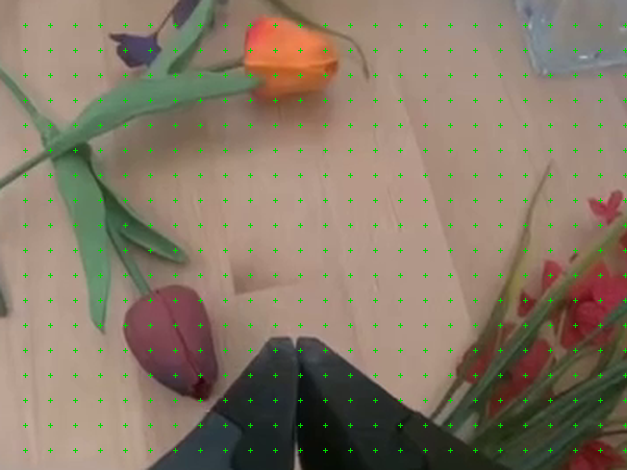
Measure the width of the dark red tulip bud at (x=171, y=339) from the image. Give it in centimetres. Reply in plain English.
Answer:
The width across the dark red tulip bud at (x=171, y=339) works out to 3.1 cm.
